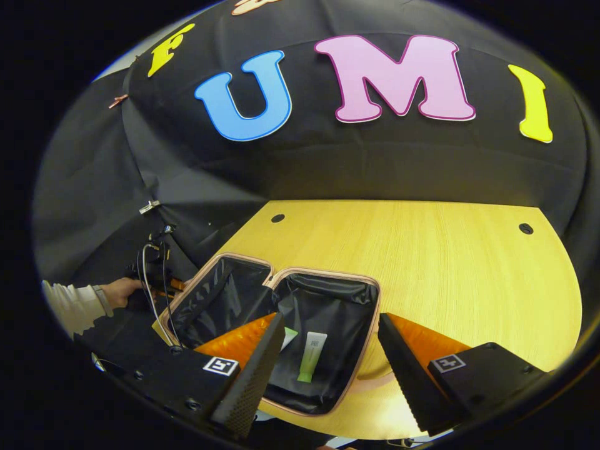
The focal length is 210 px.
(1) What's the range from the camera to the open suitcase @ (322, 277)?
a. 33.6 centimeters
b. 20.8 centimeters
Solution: a. 33.6 centimeters
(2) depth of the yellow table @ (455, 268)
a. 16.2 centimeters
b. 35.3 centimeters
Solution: b. 35.3 centimeters
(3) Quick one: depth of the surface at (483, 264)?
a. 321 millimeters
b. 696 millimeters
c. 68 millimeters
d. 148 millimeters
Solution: a. 321 millimeters
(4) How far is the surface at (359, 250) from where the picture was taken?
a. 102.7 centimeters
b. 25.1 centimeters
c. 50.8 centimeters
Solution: c. 50.8 centimeters
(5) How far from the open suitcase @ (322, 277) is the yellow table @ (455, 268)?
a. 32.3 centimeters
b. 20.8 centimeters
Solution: a. 32.3 centimeters
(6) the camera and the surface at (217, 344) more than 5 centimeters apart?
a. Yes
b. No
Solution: a. Yes
